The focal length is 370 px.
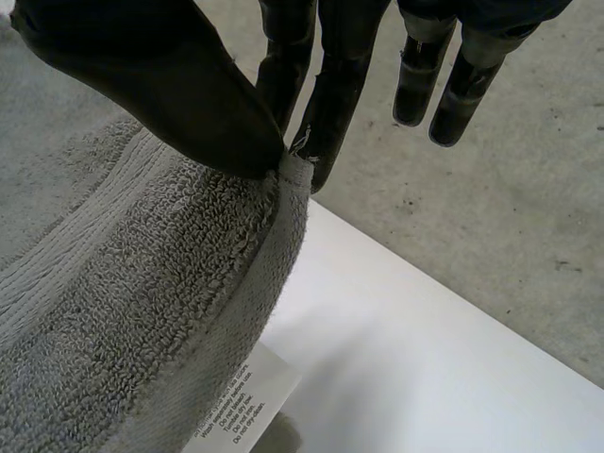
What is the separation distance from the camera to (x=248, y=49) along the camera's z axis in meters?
0.675

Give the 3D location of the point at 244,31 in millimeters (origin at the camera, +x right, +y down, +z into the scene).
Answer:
(-98, -351, 676)

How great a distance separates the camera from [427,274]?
54.6 cm

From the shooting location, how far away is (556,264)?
0.461 meters

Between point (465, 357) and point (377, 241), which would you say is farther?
point (377, 241)

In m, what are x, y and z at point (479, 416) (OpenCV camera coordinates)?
(0.174, 0.186, 0.354)

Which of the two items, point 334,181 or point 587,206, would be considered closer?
point 587,206

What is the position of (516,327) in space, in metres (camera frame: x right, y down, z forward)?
(0.290, 0.139, 0.491)

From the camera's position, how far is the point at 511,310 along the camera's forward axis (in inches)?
19.38

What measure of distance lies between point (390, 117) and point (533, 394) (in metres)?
0.395

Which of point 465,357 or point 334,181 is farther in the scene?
point 334,181

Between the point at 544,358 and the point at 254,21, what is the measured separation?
2.256 feet

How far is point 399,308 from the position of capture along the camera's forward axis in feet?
1.495

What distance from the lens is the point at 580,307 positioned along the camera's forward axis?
0.452 m

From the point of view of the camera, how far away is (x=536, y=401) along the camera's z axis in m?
0.393

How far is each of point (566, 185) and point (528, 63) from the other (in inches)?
6.18

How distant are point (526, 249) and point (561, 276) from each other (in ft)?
0.165

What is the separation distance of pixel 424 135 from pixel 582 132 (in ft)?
0.603

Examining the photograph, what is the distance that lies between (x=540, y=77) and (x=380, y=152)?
0.714 feet

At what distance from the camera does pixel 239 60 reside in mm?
691

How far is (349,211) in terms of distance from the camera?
1.974ft
